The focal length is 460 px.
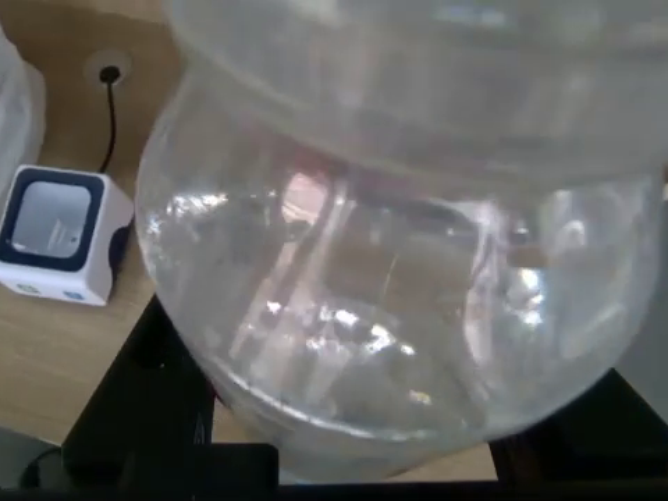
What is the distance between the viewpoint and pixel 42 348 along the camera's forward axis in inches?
15.21

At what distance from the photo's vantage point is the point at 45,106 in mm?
466

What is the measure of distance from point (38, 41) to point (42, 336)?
34.9 centimetres

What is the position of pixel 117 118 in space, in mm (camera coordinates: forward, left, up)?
(469, 233, 142)

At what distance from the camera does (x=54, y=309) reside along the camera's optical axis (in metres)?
0.398

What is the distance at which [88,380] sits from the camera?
0.380 metres

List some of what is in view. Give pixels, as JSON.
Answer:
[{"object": "bottle", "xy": [407, 279]}, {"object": "scanner", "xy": [59, 230]}]

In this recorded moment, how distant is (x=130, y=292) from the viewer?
407 mm

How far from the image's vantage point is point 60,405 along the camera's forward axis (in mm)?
372

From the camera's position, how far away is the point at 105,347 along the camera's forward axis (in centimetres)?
39.1

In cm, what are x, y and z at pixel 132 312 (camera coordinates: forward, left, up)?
(40.0, 18.4, -5.7)

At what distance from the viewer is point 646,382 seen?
126.4cm
